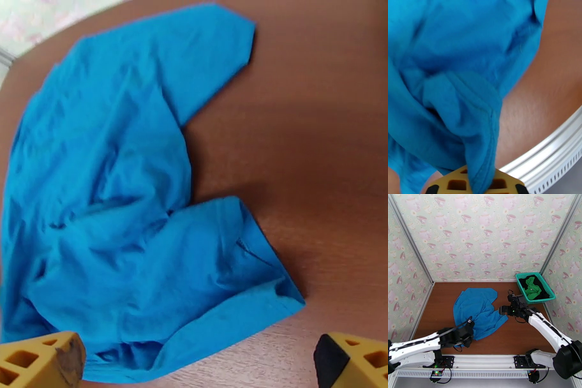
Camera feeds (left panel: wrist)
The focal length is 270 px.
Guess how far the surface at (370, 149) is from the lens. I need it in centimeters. Approximately 20.2cm
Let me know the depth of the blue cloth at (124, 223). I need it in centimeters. Approximately 24.3cm
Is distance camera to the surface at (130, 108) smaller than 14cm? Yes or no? No
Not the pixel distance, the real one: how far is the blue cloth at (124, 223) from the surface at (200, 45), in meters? Approximately 0.213m
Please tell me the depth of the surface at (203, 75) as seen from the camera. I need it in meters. Approximately 0.270m
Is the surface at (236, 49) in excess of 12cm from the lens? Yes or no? Yes
